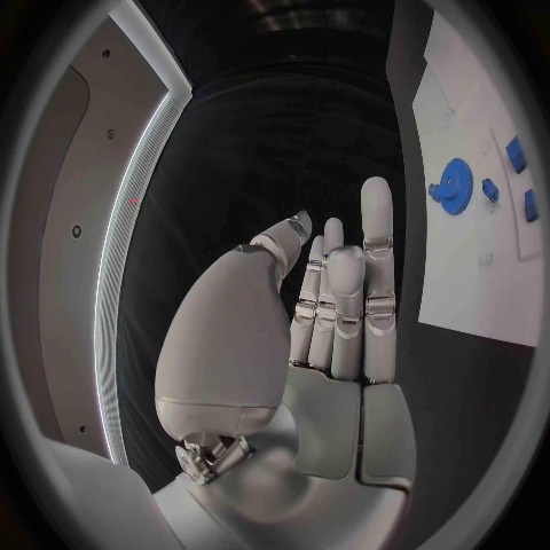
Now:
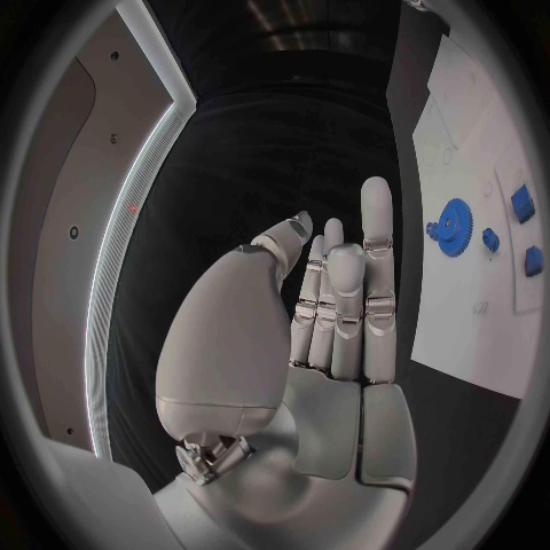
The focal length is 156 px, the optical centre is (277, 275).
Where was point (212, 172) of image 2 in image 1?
[212, 155]
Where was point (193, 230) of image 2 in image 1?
[195, 214]
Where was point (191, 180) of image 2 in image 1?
[191, 166]
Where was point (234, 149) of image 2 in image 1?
[232, 131]
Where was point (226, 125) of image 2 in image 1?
[223, 108]
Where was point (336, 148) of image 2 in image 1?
[336, 122]
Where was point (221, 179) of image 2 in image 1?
[221, 161]
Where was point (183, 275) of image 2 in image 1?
[188, 259]
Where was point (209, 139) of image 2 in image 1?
[206, 124]
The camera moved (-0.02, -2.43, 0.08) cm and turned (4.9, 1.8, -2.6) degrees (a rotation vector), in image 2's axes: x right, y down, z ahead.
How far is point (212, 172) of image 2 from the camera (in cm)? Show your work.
Match in image 1: (212, 155)
Lens distortion: too large to triangulate
Depth ≈ 79.7 cm
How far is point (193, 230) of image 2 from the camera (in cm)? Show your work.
Match in image 1: (195, 214)
Lens distortion: too large to triangulate
Depth ≈ 73.4 cm
